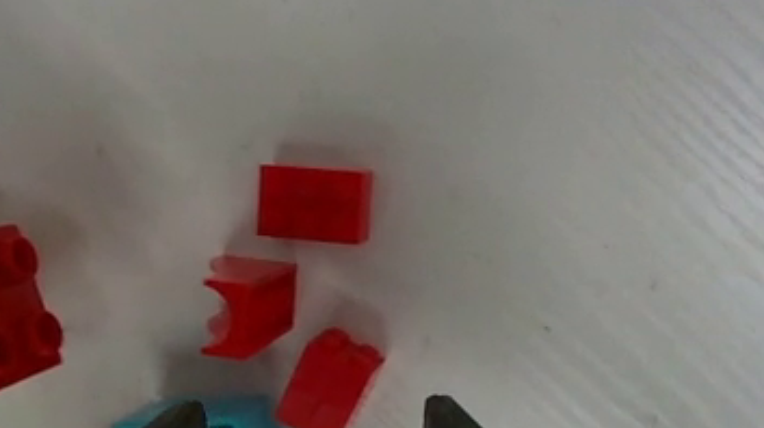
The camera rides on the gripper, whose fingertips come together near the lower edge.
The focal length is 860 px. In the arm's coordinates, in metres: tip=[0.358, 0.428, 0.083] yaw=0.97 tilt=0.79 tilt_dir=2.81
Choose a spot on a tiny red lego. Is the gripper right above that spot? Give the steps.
Tiny red lego: at (256, 288)
Going straight down, the gripper lands at: (363, 376)
Error right in the picture ≈ -0.019 m
Error up in the picture ≈ 0.020 m
Picture right, in the arm's axes = (cos(yaw), sin(yaw)) = (cos(0.97), sin(0.97)) = (0.565, 0.825)
Picture up, in the arm's axes = (-sin(yaw), cos(yaw)) = (-0.825, 0.565)
Move = error right × picture right + error up × picture up = -0.019 × (0.565, 0.825) + 0.020 × (-0.825, 0.565) = (-0.027, -0.004) m
Goal = tip + move = (0.358, 0.428) + (-0.027, -0.004) = (0.331, 0.424) m
Distance to move = √((-0.027)² + (-0.004)²) = 0.027 m
Lined up (within 0.02 m)? 0.027 ≥ 0.02, so no
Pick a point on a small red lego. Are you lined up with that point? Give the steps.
Small red lego: at (323, 396)
Going straight down, the gripper lands at: (363, 376)
Error right in the picture ≈ -0.009 m
Error up in the picture ≈ -0.005 m
Picture right, in the arm's axes = (cos(yaw), sin(yaw)) = (cos(0.97), sin(0.97)) = (0.565, 0.825)
Picture up, in the arm's axes = (-sin(yaw), cos(yaw)) = (-0.825, 0.565)
Move = error right × picture right + error up × picture up = -0.009 × (0.565, 0.825) + (-0.005) × (-0.825, 0.565) = (-0.001, -0.010) m
Goal = tip + move = (0.358, 0.428) + (-0.001, -0.010) = (0.357, 0.418) m
Distance to move = √((-0.001)² + (-0.010)²) = 0.010 m
Lined up (within 0.02 m)? 0.010 < 0.02, so yes
